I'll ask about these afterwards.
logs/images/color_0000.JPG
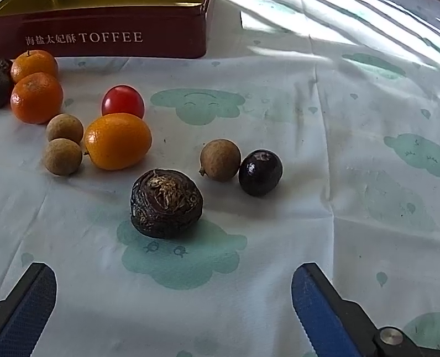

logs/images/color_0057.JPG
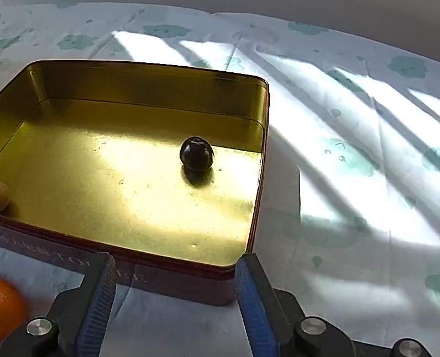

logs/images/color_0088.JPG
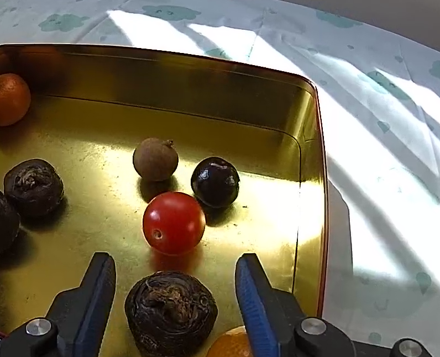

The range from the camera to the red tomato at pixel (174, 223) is 15.2 centimeters.
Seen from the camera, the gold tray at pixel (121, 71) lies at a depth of 21.7 centimeters.
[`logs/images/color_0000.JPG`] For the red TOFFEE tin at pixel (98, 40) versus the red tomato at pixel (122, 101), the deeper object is the red TOFFEE tin.
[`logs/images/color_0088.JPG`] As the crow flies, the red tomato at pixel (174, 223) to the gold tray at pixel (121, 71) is 12.3 centimeters.
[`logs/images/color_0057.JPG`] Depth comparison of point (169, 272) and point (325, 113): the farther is point (325, 113).
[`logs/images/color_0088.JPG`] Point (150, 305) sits 12.7 centimeters from the camera.
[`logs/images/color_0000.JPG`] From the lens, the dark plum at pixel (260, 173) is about 19.2 centimeters away.
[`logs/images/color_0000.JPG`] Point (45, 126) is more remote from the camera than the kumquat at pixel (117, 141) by 4.0 centimeters.
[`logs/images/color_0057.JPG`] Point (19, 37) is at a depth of 44.3 centimeters.
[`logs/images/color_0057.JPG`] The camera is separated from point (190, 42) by 41.4 centimeters.
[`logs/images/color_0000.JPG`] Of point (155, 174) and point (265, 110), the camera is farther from point (265, 110).
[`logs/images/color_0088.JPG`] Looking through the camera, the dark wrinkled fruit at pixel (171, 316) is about 12.4 centimeters away.
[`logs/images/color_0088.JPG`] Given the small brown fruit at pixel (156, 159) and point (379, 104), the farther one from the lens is point (379, 104).
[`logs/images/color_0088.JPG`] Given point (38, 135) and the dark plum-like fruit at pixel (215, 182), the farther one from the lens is point (38, 135).
